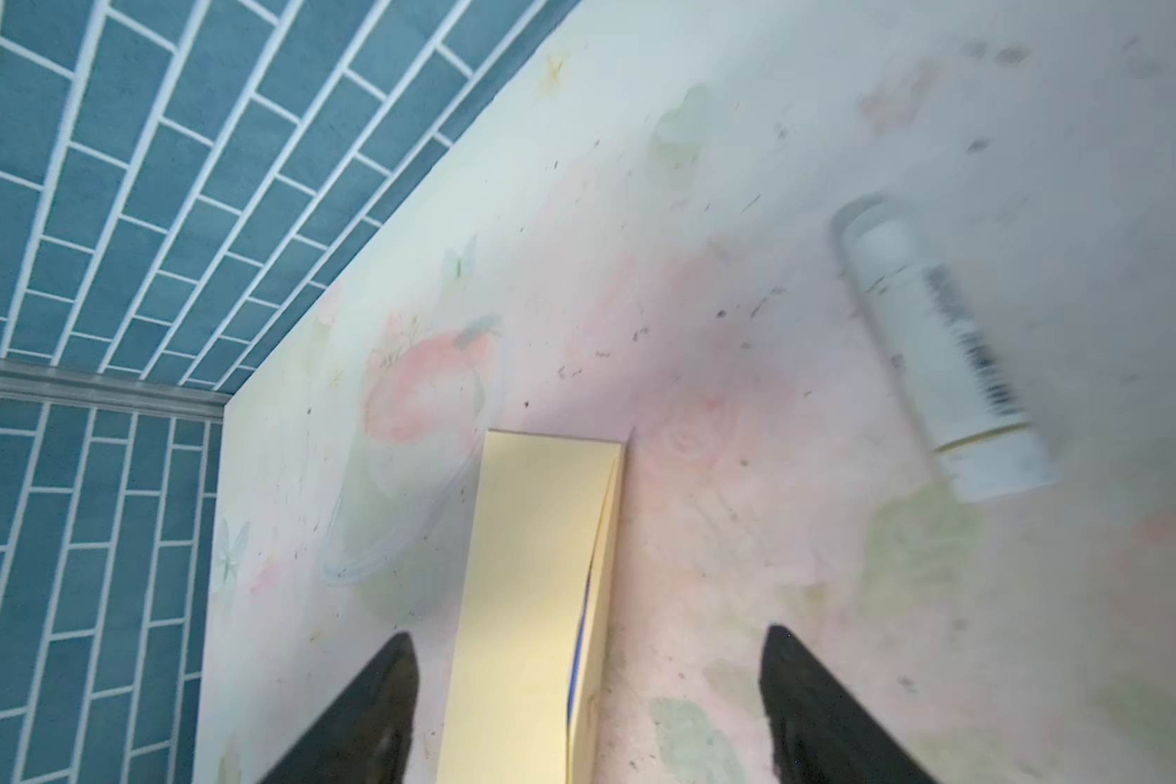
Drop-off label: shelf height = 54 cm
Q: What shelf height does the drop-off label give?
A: The label gives a shelf height of 54 cm.
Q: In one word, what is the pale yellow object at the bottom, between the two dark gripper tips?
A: Box
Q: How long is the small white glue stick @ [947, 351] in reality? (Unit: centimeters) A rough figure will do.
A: 12 centimeters.
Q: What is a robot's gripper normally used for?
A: Grasping and holding objects
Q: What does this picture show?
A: A pale yellow box and a small white tube with dark lettering lie on a faded, floral-patterned surface beside blue brick-patterned walls, with two dark gripper tips at the bottom edge.
